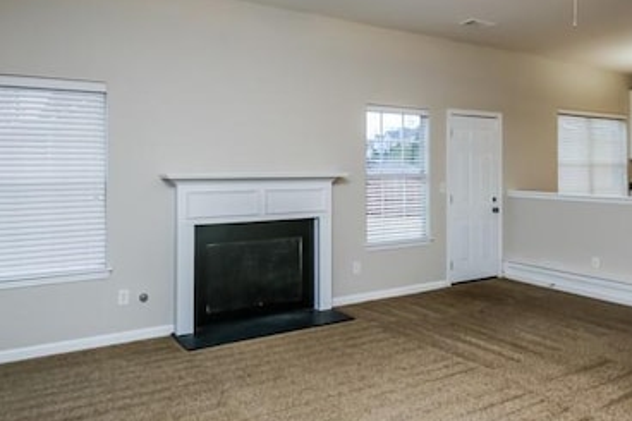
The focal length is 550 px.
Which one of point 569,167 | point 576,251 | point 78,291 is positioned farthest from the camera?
point 569,167

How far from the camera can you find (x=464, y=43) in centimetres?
623

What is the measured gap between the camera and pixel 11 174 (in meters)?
4.16

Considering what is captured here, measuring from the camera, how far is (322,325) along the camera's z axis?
4.90m

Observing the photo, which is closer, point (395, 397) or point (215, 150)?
point (395, 397)

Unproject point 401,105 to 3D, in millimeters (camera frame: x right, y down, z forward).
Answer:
(924, -1133, 5835)

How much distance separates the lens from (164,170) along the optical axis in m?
4.67

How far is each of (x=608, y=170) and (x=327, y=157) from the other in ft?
16.2

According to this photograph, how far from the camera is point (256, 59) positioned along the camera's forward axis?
5.01m

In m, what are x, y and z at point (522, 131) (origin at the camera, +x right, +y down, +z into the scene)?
(2.65, -1.01, 6.78)

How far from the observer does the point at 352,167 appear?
18.4 ft

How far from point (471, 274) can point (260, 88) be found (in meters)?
3.31

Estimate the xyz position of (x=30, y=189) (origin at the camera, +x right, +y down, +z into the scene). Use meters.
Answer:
(-2.04, -0.16, 4.22)

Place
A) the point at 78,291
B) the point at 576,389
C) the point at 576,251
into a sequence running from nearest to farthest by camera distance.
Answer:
the point at 576,389, the point at 78,291, the point at 576,251

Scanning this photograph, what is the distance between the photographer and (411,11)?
197 inches

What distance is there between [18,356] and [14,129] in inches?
63.3

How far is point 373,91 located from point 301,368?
2980mm

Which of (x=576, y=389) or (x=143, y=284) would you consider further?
(x=143, y=284)

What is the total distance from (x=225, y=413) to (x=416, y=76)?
4.04 m

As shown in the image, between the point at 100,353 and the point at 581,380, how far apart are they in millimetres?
3385

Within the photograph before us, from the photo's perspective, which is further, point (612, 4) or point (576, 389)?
point (612, 4)

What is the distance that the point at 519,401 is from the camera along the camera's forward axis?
3233 millimetres

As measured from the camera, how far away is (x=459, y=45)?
244 inches
